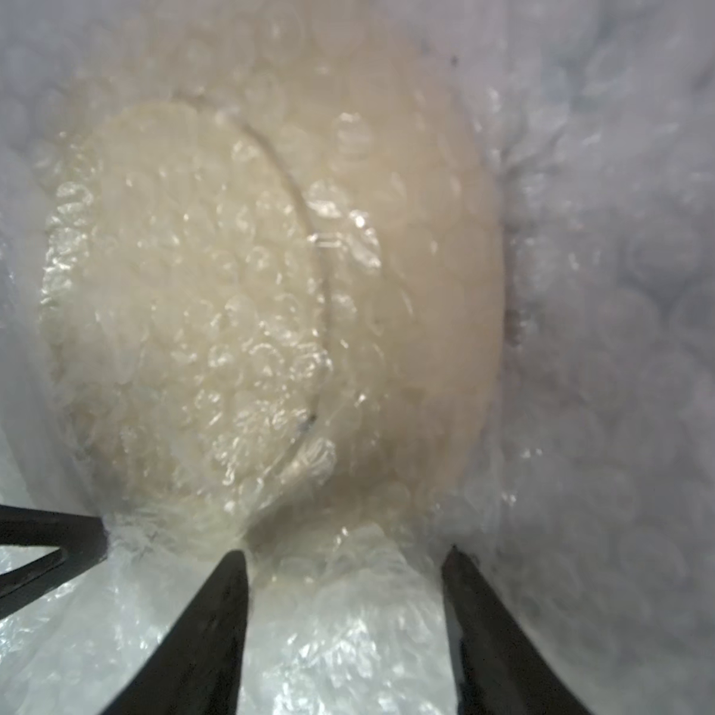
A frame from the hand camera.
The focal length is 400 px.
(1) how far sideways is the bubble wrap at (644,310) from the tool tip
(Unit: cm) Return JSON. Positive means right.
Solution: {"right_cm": 5.6}
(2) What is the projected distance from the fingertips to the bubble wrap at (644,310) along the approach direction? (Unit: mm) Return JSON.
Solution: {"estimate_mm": 9}
